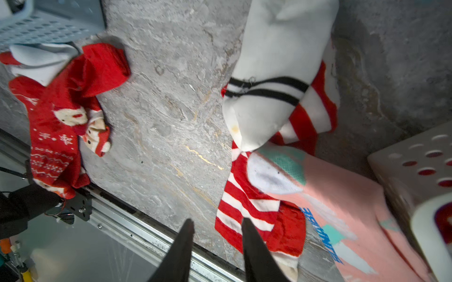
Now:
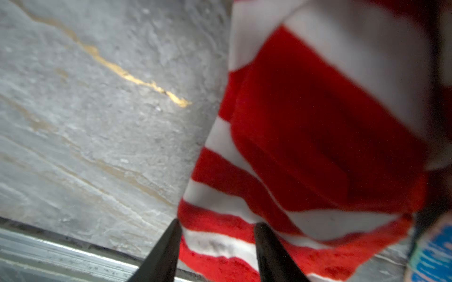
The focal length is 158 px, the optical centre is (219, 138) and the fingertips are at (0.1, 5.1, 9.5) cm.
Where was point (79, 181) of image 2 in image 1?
[184, 195]
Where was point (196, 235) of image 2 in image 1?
[225, 216]
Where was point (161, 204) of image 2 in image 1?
[212, 206]
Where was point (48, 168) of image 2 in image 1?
[175, 189]
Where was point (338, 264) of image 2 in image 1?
[292, 246]
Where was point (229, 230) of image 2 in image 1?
[236, 217]
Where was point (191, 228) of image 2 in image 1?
[223, 212]
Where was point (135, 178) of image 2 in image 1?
[204, 194]
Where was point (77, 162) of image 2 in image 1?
[186, 186]
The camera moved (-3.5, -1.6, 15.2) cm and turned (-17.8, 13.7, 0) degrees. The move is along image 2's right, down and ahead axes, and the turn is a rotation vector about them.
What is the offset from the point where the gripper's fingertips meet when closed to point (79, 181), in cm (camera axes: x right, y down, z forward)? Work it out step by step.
In image 1: (184, 195)
Lens distortion: small
With the camera's turn undone = (184, 195) rotated by (17.8, -13.7, 0) degrees = (145, 146)
Disparity in x = 145 − 79 = 66 px
Pixels from centre = 145 − 219 = -74 px
Depth = (focal length × move right − pixels from centre × move ahead) ÷ disparity = (158 × (-3.5) − (-74) × 15.2) ÷ 66 = (-553 − (-1124.8)) ÷ 66 = 571.8 ÷ 66 = 8.7 cm
Right of the camera = (x − centre x) × depth ÷ focal length = (79 − 219) × 8.7 ÷ 158 = -7.7 cm
Down from the camera = (y − centre y) × depth ÷ focal length = (181 − 138) × 8.7 ÷ 158 = 2.4 cm
Offset = (right, down, depth) − fingertips = (-7.7, 2.4, 8.7) − (0.1, 5.1, 9.5) = (-7.8, -2.7, -0.8) cm
Is that point where the fingertips would close? no
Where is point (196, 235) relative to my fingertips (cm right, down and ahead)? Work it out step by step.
In image 1: (225, 216)
Lens distortion: small, but non-square pixels can throw off triangulation
Depth by eye ≈ 9.1 cm
Right of the camera ≈ -1.3 cm
Down from the camera ≈ 5.2 cm
Offset = (right, down, depth) − fingertips = (-1.3, 5.2, 9.1) − (0.1, 5.1, 9.5) = (-1.4, 0.1, -0.4) cm
Is that point where the fingertips would close? yes
